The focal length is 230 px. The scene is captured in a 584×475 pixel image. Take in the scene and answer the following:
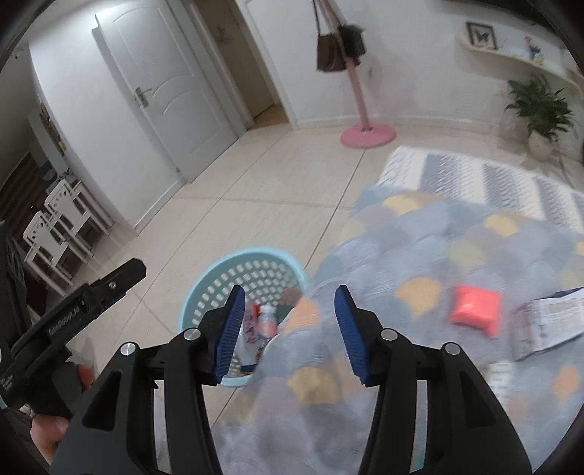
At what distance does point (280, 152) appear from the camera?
155.9cm

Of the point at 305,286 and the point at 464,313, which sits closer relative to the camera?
the point at 464,313

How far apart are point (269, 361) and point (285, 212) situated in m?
0.870

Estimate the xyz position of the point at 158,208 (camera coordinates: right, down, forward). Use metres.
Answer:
(-1.149, -0.250, 1.697)

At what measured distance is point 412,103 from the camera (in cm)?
114.4

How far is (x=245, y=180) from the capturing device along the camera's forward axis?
1.436 m

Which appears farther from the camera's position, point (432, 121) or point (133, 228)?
point (133, 228)

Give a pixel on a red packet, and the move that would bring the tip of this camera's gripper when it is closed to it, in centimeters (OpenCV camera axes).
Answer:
(475, 309), offset (17.2, 3.2, 2.3)

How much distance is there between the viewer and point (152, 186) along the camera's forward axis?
1.620 metres

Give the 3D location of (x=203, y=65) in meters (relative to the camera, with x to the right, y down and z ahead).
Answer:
(-0.884, -1.709, 1.640)

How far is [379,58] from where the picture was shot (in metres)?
1.011

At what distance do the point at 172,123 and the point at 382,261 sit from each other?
199.4 centimetres

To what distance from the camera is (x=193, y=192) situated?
1.654 metres

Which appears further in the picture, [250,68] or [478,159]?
[250,68]

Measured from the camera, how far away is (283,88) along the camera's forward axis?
60.07 inches

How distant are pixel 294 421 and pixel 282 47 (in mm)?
1886

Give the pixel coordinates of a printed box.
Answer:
(551,322)

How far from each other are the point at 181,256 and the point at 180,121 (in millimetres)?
1280

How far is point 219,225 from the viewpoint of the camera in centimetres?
118.0

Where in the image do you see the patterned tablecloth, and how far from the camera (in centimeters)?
(420,249), 24.4 centimeters
